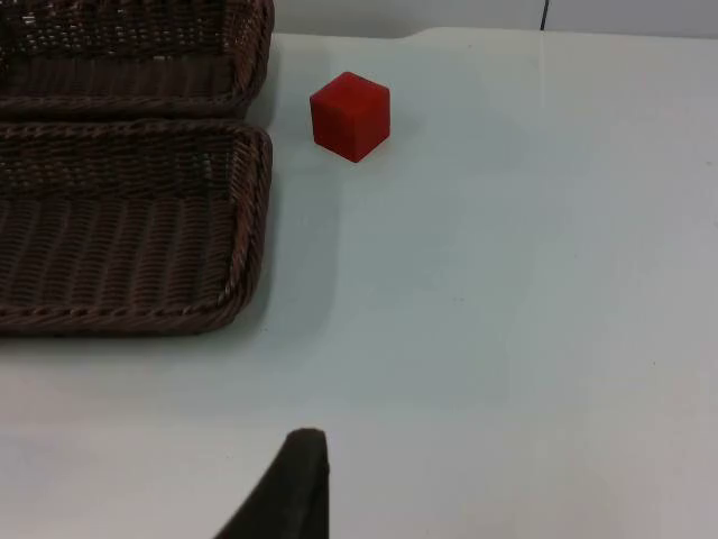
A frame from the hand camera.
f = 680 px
To fit around the red cube at (350, 109), the fingers should spread 7.6 centimetres.
